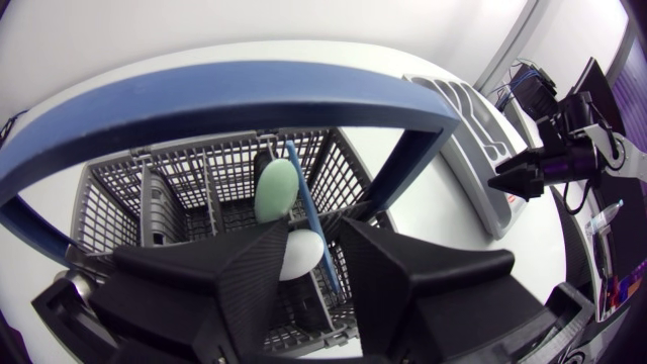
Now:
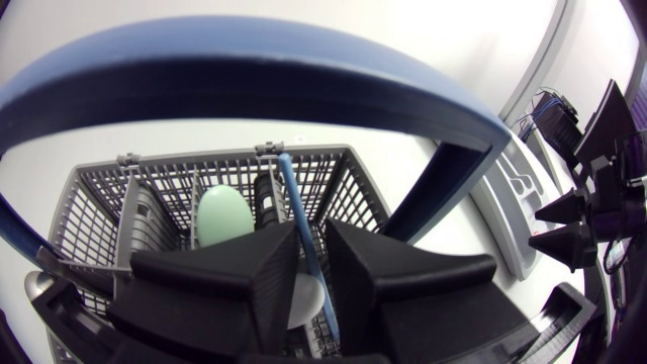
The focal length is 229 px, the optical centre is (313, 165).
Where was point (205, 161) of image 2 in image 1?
[212, 144]
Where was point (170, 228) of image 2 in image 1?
[178, 208]
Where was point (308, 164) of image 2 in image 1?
[300, 140]
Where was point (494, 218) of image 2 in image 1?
[468, 181]
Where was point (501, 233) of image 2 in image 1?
[475, 192]
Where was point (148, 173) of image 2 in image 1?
[159, 160]
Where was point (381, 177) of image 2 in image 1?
[360, 145]
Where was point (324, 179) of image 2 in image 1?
[313, 152]
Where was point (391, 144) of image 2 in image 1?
hidden
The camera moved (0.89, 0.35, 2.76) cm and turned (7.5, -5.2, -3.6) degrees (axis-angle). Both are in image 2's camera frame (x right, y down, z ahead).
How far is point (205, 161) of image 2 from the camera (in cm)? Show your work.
Match in image 1: (212, 144)
Lens distortion: too large to triangulate
Depth ≈ 13.0 cm
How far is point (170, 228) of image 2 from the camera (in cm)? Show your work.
Match in image 1: (178, 208)
Lens distortion: too large to triangulate
Depth ≈ 15.9 cm
